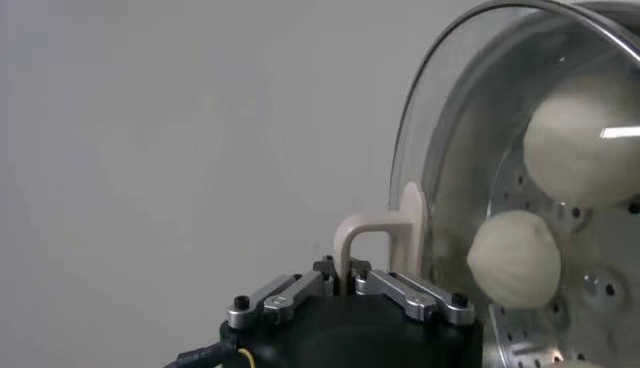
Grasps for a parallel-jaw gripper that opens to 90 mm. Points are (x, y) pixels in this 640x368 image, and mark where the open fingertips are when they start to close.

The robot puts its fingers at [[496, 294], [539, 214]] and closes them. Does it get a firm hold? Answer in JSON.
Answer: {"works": false, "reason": "slips"}

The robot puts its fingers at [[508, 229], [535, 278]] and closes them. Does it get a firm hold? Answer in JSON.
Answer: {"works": false, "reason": "too_narrow"}

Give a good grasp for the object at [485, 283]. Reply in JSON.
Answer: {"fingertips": [[499, 208], [543, 312]]}

